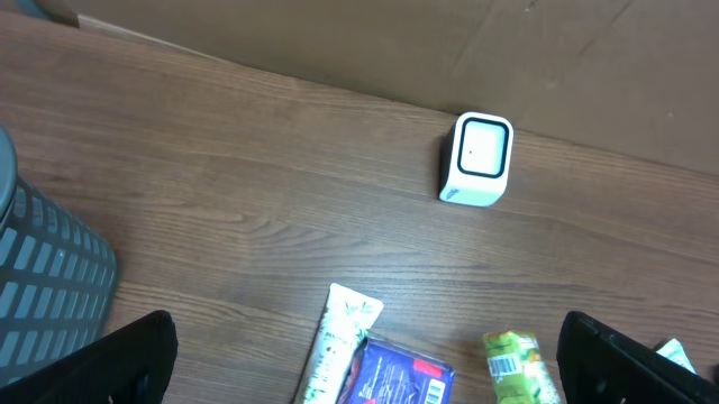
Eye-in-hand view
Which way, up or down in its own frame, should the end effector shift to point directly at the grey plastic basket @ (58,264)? It's down in the gripper's frame.
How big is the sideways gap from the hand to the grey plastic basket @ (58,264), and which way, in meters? 0.277m to the left.
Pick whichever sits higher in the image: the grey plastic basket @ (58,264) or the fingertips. In the image, the grey plastic basket @ (58,264) appears higher than the fingertips.
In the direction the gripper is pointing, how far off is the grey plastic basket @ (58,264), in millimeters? 201mm or so.
